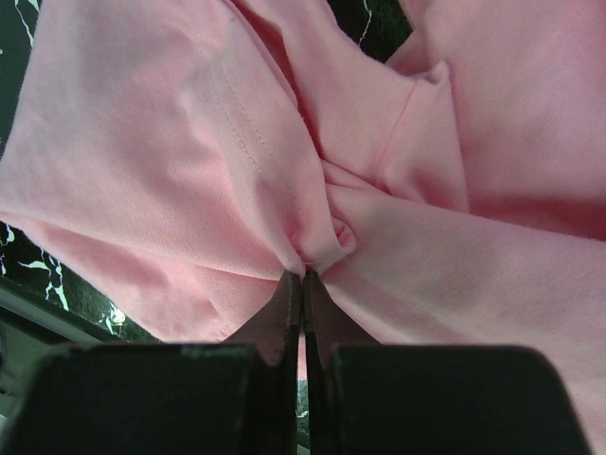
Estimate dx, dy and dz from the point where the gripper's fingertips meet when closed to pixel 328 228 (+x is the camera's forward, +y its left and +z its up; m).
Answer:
(-0.019, -0.009, 0.020)

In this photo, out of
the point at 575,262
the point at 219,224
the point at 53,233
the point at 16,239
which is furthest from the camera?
the point at 16,239

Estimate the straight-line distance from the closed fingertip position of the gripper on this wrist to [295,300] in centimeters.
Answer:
3.9

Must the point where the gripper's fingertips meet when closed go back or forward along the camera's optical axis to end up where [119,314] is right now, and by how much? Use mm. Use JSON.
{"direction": "forward", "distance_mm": 79}

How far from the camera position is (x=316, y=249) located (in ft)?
0.44

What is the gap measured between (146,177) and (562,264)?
15.1cm

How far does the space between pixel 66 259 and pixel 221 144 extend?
11.5 cm

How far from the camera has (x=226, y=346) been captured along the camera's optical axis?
0.114ft

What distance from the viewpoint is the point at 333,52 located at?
0.12 meters

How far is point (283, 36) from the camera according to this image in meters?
0.12

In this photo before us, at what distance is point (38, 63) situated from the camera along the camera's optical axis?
6.12 inches

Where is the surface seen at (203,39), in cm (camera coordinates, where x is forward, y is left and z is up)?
(13.2, 3.7, 6.9)

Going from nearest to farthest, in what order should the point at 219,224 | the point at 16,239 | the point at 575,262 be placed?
the point at 575,262, the point at 219,224, the point at 16,239

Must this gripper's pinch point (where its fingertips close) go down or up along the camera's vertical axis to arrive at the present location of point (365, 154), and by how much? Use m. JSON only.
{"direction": "up", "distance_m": 0.046}

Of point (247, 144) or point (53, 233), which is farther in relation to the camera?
point (53, 233)

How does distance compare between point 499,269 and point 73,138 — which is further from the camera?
point 73,138

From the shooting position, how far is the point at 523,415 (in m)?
0.03

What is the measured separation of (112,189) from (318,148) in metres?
0.09

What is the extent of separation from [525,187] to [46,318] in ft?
0.96

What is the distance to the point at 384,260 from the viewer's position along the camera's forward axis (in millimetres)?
131

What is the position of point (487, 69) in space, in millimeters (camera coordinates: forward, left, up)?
(116, -57, 51)

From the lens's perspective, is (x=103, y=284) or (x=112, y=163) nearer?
(x=112, y=163)

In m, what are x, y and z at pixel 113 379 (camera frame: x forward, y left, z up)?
(0.033, 0.017, -0.013)

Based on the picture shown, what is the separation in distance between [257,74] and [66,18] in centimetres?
8.8

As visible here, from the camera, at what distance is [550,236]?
0.11 m

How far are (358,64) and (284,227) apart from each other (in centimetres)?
6.0

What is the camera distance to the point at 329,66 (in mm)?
121
